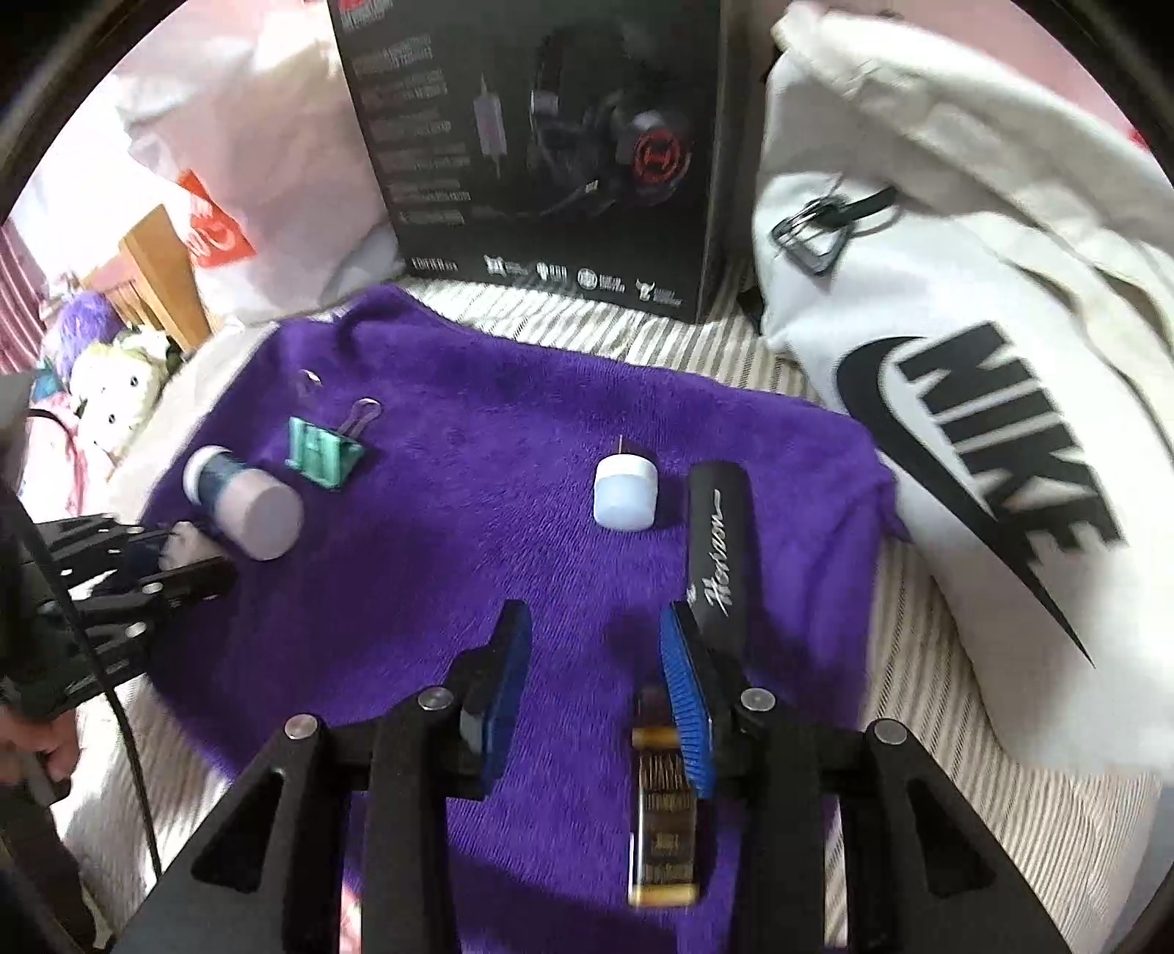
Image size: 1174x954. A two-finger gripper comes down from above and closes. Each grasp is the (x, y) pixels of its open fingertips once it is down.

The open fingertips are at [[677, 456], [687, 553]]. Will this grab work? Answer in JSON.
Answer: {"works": false, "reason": "slips"}

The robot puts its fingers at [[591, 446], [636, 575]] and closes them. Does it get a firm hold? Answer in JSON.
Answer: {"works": true}

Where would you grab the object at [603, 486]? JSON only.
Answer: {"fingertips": [[568, 499], [682, 503]]}

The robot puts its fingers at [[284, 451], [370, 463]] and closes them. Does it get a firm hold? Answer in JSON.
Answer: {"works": true}

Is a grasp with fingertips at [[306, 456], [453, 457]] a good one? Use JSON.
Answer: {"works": false, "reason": "finger_hits_object"}

